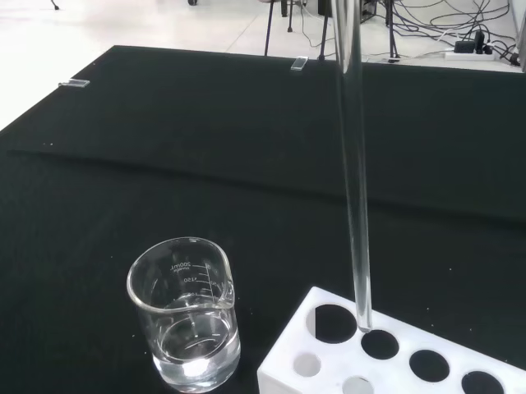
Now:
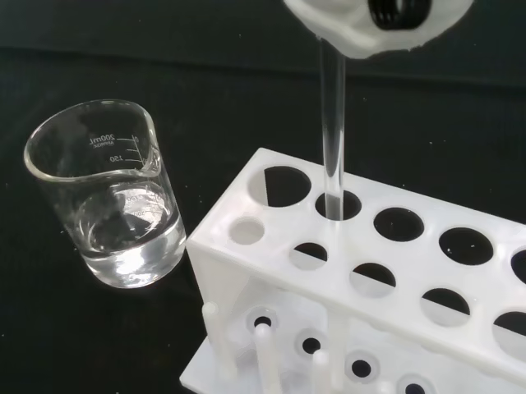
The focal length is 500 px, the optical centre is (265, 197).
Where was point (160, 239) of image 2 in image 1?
[222, 351]
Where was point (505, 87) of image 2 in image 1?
[515, 219]
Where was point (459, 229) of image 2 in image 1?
[478, 372]
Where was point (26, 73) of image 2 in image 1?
[98, 181]
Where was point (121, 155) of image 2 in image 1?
[193, 277]
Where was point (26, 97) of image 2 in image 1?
[98, 204]
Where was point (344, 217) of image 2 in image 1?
[386, 356]
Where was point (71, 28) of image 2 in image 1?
[135, 140]
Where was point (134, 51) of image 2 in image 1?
[190, 165]
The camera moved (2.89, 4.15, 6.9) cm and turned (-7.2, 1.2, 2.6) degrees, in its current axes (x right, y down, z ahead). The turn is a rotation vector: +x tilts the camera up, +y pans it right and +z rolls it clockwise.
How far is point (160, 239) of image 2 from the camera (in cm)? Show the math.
In image 1: (222, 351)
Lens distortion: small
Corrected for the turn = (222, 351) rotated by (7.2, -1.2, -2.6) degrees = (218, 287)
Disparity in x = 218 - 160 = 58 px
Pixels from centre = 218 - 265 = -47 px
Depth = (focal length * move right - pixels from centre * move ahead) / disparity = (500 * 2.89 - (-47) * 6.9) / 58 = (1445 - (-324.3)) / 58 = 1769.3 / 58 = 30.5 cm
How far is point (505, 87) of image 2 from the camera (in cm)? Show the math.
In image 1: (515, 219)
Lens distortion: small
Corrected for the turn = (515, 219) rotated by (7.2, -1.2, -2.6) degrees = (502, 145)
Disparity in y = 145 - 87 = 58 px
Pixels from centre = 145 - 197 = -52 px
Depth = (focal length * move down - pixels from centre * move ahead) / disparity = (500 * 4.15 - (-52) * 6.9) / 58 = (2075 - (-358.8)) / 58 = 2433.8 / 58 = 42.0 cm
